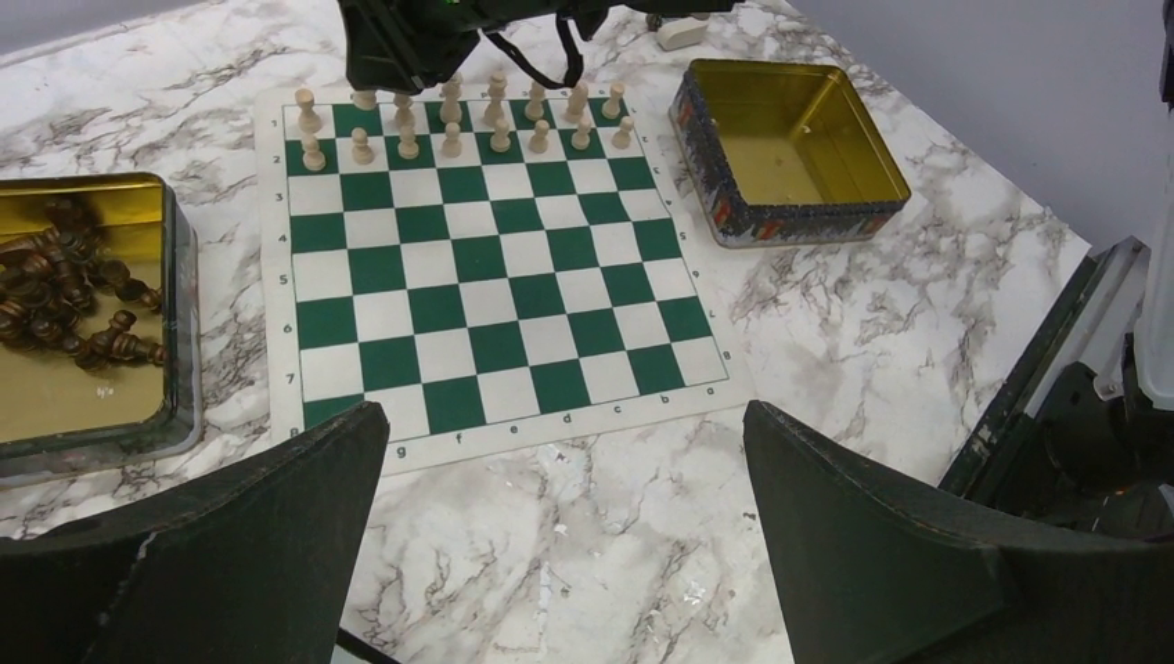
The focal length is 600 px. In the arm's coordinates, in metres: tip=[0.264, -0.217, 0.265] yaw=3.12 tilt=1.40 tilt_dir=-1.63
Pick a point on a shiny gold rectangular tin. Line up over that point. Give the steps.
Shiny gold rectangular tin: at (172, 318)
Spot straight below the gripper: (496, 574)
Gap right in the picture ≈ -0.196 m
Gap up in the picture ≈ 0.122 m
Picture right, in the arm's axes = (cos(yaw), sin(yaw)) = (cos(3.12), sin(3.12)) = (-1.000, 0.022)
Picture up, in the arm's axes = (-sin(yaw), cos(yaw)) = (-0.022, -1.000)
Move = gap right × picture right + gap up × picture up = -0.196 × (-1.000, 0.022) + 0.122 × (-0.022, -1.000) = (0.193, -0.126) m
New position = tip + move = (0.264, -0.217) + (0.193, -0.126) = (0.457, -0.343) m
Distance to move = √(0.193² + (-0.126)²) = 0.230 m
Lined up before moving (within 0.02 m)? 0.230 ≥ 0.02, so no
